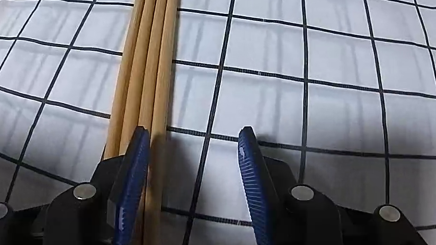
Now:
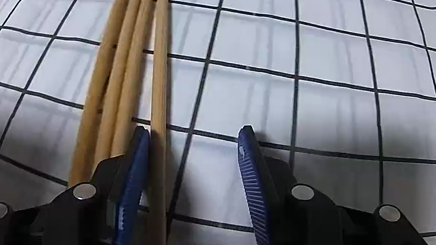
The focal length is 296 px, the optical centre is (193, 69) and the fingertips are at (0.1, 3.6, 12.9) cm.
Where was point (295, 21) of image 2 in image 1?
[302, 25]
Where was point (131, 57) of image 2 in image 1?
[147, 64]
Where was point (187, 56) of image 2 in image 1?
[201, 63]
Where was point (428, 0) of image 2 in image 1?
out of view
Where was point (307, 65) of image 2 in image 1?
[314, 69]
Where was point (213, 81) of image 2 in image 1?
[227, 86]
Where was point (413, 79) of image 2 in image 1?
[416, 78]
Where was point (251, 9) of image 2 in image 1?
[261, 15]
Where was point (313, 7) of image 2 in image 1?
[319, 11]
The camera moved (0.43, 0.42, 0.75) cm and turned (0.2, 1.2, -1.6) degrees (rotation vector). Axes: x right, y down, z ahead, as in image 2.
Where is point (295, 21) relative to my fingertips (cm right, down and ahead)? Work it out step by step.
Same point in image 1: (302, 25)
Lens distortion: small
Without the rotation = (302, 25) rotated by (-0.2, -1.2, 1.6) degrees = (296, 29)
Parallax in y = 29 − 21 = 8 px, too small to triangulate
Estimated depth ≈ 16.7 cm
Right of the camera ≈ 6.0 cm
Down from the camera ≈ -2.8 cm
Offset = (right, down, depth) − fingertips = (6.0, -2.8, 16.7) − (0.1, 3.6, 12.9) = (5.9, -6.4, 3.8) cm
Between the fingers? no
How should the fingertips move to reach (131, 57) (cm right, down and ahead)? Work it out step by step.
Same point in image 1: (147, 64)
Lens distortion: too large to triangulate
Estimated depth ≈ 15.1 cm
Right of the camera = (x − centre x) × depth ÷ focal length = (131 − 193) × 15.1 ÷ 296 = -3.2 cm
Down from the camera = (y − centre y) × depth ÷ focal length = (57 − 69) × 15.1 ÷ 296 = -0.6 cm
Offset = (right, down, depth) − fingertips = (-3.2, -0.6, 15.1) − (0.1, 3.6, 12.9) = (-3.3, -4.2, 2.2) cm
Between the fingers? no
